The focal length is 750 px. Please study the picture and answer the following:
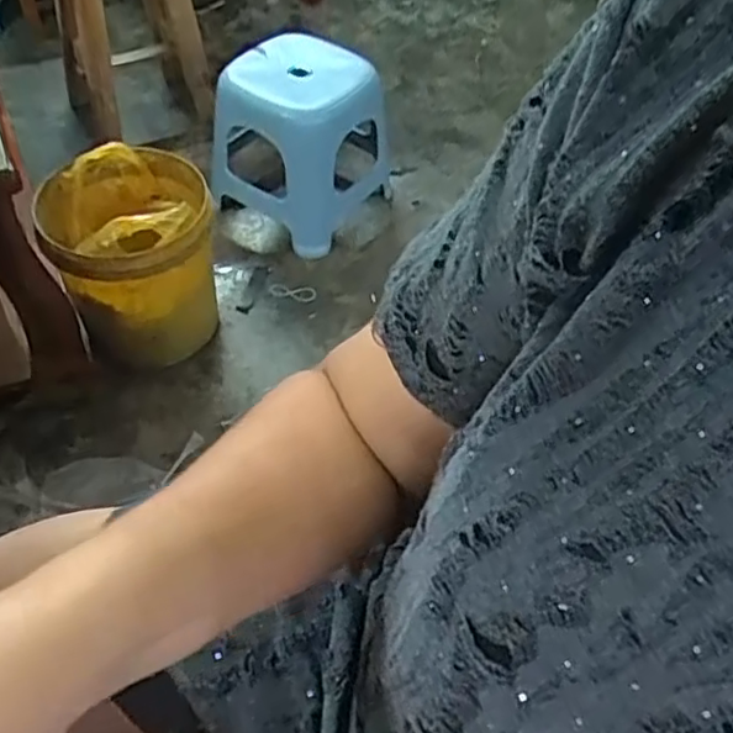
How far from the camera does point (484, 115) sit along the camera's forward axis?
191.7 cm

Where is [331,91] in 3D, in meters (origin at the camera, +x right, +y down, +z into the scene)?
(-0.066, -0.512, 1.405)

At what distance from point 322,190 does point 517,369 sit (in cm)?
128.1

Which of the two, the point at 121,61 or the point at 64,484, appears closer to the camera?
the point at 64,484

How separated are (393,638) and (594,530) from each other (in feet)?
0.422

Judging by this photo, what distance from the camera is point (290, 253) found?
5.042 feet

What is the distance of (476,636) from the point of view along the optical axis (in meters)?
0.250

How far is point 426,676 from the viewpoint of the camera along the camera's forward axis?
11.32 inches

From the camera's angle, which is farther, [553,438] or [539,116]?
[539,116]

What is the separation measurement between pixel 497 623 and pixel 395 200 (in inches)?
57.43

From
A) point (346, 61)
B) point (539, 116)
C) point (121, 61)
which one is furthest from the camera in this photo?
point (121, 61)

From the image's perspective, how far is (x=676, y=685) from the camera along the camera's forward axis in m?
0.209

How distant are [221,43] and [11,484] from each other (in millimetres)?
1394

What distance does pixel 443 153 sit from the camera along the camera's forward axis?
1784 mm

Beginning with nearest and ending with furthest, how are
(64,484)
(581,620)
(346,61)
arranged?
(581,620) → (64,484) → (346,61)

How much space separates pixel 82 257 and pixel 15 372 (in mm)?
232

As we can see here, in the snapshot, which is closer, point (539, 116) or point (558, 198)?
point (558, 198)

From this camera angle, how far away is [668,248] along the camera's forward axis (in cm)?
21.3

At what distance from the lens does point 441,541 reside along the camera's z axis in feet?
0.869

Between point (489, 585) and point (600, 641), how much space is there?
3.8 cm

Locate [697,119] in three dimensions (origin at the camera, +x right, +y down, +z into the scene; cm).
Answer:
(8.9, -6.7, 20.4)

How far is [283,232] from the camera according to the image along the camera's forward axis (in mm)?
1543

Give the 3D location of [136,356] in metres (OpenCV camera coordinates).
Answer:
(-0.404, -0.018, 1.315)
